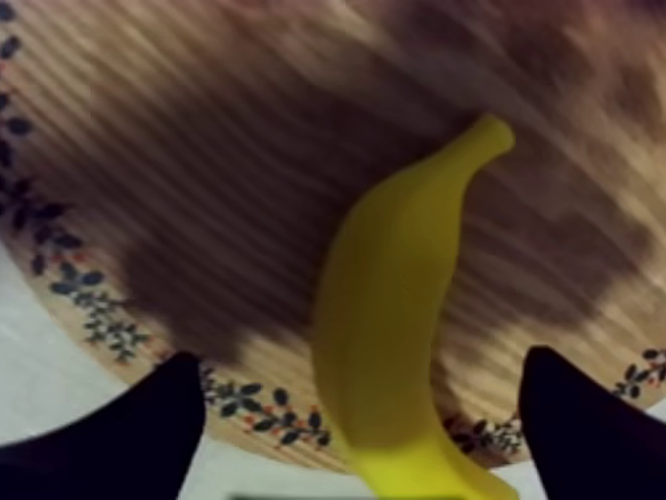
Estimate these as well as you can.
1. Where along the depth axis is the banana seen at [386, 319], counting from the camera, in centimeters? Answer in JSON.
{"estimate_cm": 12}
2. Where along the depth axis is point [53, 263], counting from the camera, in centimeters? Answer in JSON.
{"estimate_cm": 14}
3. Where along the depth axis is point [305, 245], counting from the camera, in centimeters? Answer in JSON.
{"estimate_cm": 15}
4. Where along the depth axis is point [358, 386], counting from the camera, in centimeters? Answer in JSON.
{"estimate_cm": 13}
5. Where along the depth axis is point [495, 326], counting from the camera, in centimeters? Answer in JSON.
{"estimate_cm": 16}
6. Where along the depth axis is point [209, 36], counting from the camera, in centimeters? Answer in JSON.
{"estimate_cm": 12}
